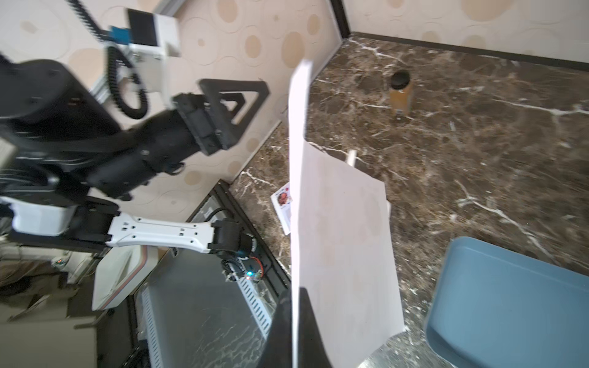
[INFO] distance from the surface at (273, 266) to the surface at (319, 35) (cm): 77.1
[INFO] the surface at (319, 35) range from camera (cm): 76.8
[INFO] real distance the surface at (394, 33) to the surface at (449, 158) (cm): 46.3
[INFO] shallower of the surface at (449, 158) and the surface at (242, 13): surface at (449, 158)
